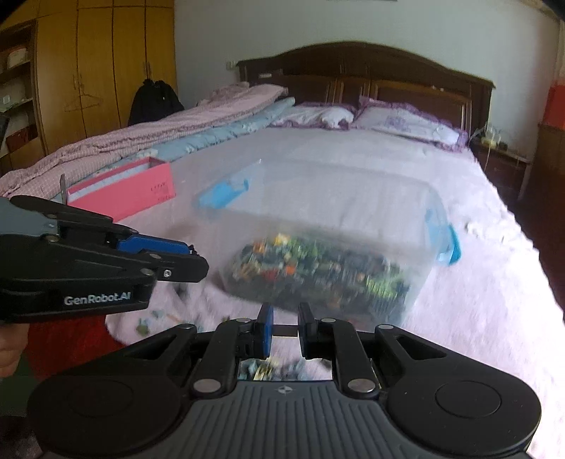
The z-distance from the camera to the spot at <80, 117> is 1586 mm.
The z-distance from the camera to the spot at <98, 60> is 1475 mm.
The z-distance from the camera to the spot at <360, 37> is 1483 mm.
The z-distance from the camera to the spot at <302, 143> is 1124 mm.
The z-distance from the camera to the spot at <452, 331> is 285 mm.
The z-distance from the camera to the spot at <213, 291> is 360 mm.
